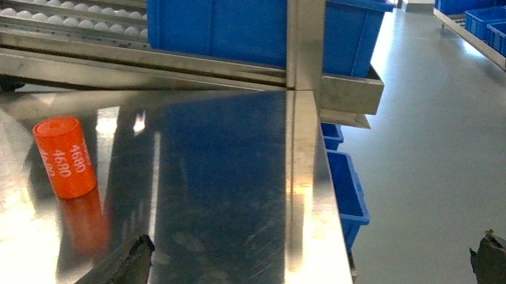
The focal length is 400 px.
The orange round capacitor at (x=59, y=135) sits 0.402 m from the gripper's fingertips.
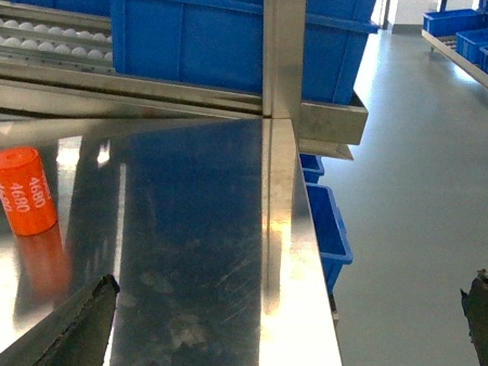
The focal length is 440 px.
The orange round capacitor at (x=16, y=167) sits 0.401 m from the gripper's fingertips.
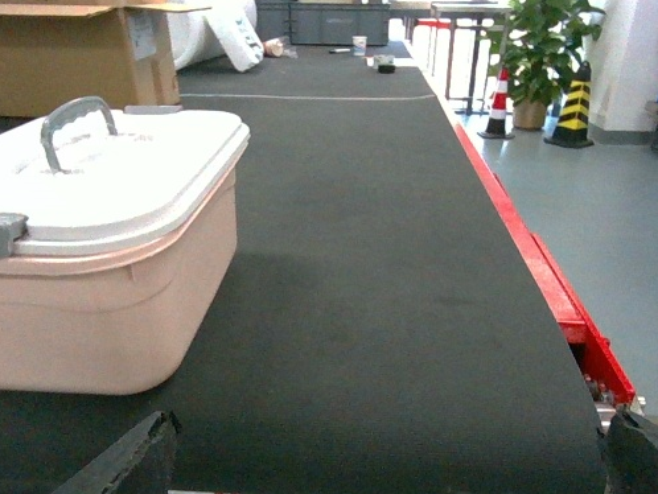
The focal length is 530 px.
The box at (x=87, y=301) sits 0.312 m from the gripper's fingertips.
